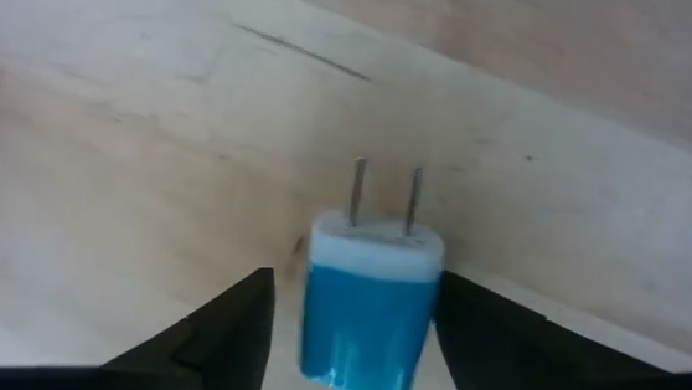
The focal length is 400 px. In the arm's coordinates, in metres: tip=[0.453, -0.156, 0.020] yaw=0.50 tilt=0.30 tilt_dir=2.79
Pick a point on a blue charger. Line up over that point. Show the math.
Blue charger: at (376, 258)
Spot straight below the gripper: (354, 285)
Error right in the picture ≈ 0.007 m
Error up in the picture ≈ 0.013 m
Picture right, in the arm's axes = (cos(yaw), sin(yaw)) = (cos(0.50), sin(0.50)) = (0.878, 0.479)
Picture up, in the arm's axes = (-sin(yaw), cos(yaw)) = (-0.479, 0.878)
Move = error right × picture right + error up × picture up = 0.007 × (0.878, 0.479) + 0.013 × (-0.479, 0.878) = (0.000, 0.015) m
Target = tip + move = (0.453, -0.156) + (0.000, 0.015) = (0.453, -0.141) m
Distance to move = √(0.000² + 0.015²) = 0.015 m
Lined up before the move (within 0.02 m)? 0.015 < 0.02, so yes
